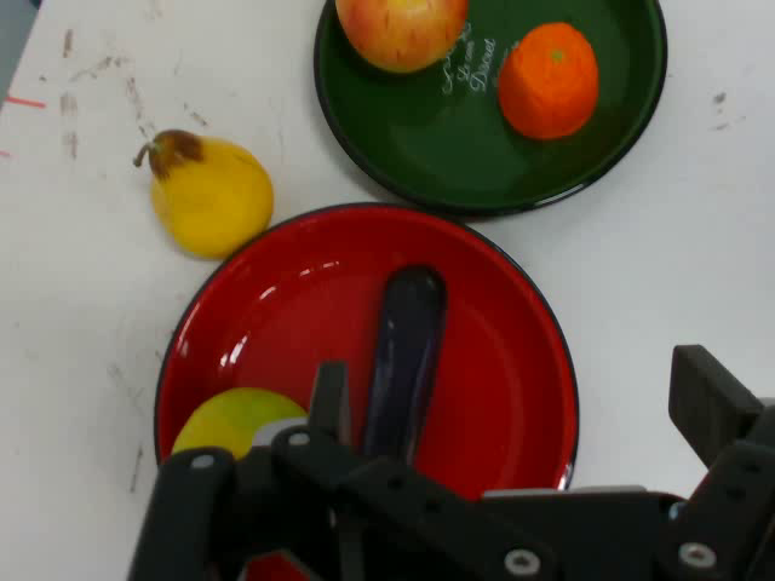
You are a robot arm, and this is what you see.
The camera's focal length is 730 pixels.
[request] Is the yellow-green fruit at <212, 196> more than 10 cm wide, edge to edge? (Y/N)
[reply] N.
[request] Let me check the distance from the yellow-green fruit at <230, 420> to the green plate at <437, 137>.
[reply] 23.0 cm.
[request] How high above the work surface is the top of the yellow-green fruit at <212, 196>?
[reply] 8.6 cm.
